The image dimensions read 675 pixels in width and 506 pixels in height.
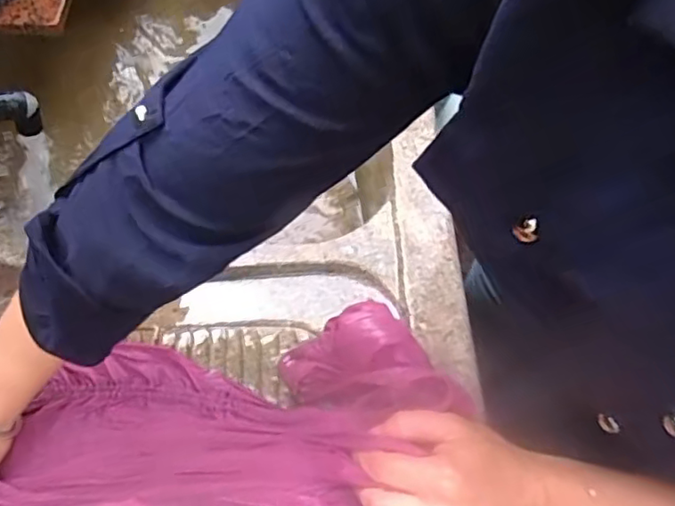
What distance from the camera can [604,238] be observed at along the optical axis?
0.243 m

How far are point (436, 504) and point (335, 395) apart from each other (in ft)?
0.325

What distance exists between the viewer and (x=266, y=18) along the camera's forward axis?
0.238 metres

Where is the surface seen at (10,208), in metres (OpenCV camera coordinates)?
(-0.363, -0.049, 0.596)

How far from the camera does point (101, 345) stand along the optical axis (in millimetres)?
364

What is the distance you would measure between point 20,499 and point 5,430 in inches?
2.54

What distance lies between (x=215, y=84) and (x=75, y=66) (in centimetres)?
63.1

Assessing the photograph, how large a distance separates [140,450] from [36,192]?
305mm

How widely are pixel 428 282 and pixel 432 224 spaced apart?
2.22 inches

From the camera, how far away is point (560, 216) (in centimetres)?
24.6

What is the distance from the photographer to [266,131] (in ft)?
0.830

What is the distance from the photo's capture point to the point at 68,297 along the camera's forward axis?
0.310m

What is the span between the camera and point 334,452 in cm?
43.0

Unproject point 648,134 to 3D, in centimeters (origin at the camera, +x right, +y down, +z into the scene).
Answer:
(9.2, -3.7, 21.4)

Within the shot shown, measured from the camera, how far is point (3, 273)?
479 millimetres

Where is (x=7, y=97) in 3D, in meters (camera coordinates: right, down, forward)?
(-0.288, -0.137, 0.470)

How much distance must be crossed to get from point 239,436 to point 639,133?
33.9cm

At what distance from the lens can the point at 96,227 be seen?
0.308 metres
